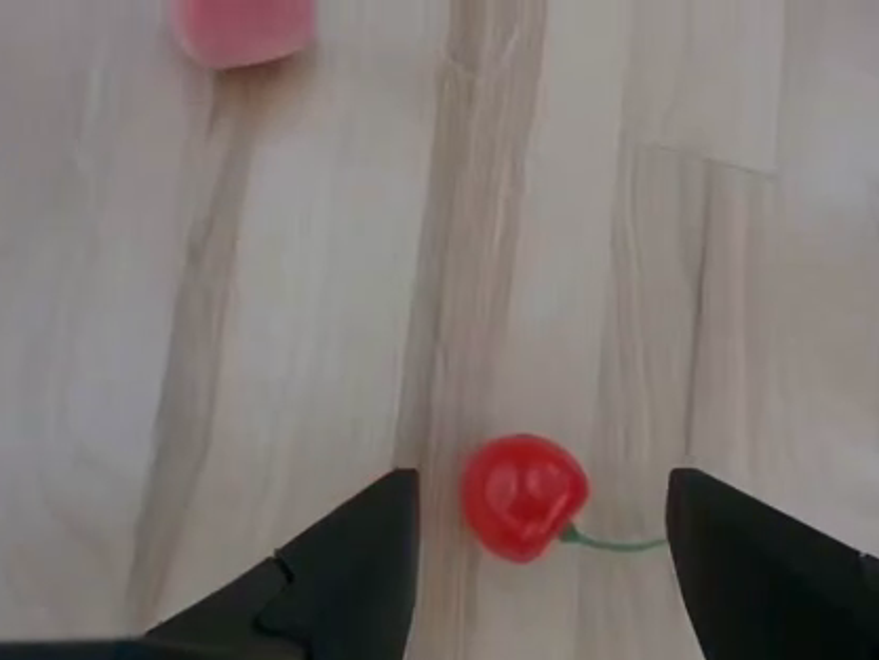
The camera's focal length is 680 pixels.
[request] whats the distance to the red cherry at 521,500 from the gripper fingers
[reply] 2.6 centimeters
